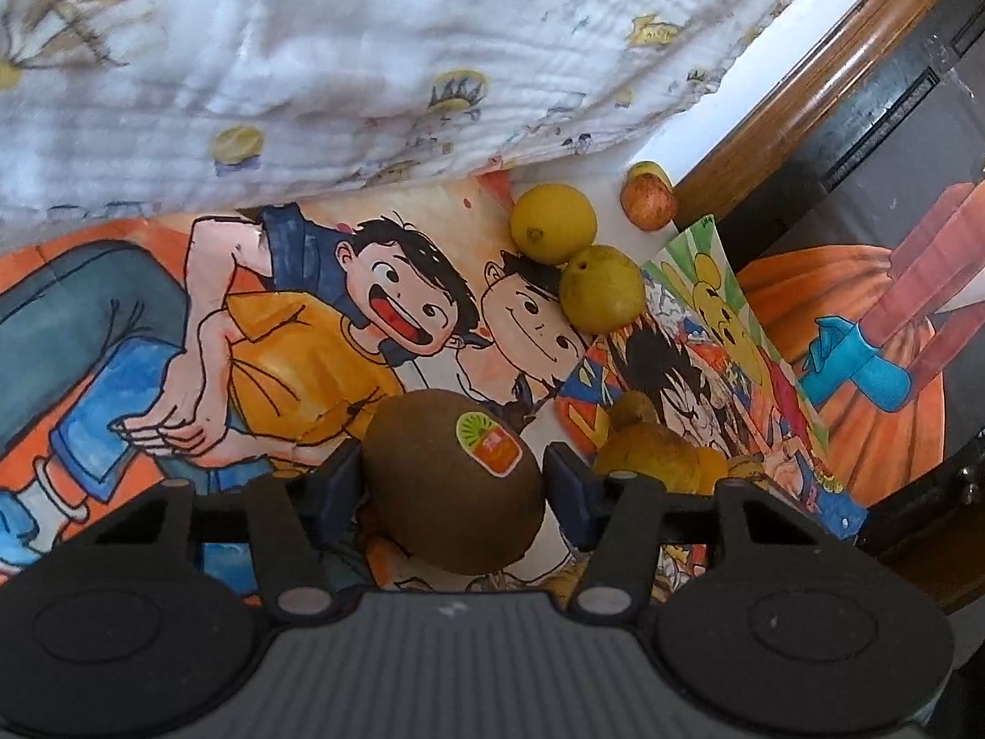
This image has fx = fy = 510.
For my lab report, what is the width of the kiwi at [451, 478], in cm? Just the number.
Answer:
5.5
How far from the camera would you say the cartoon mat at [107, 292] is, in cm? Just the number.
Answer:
13.2
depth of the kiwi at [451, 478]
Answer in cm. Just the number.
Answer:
12.7
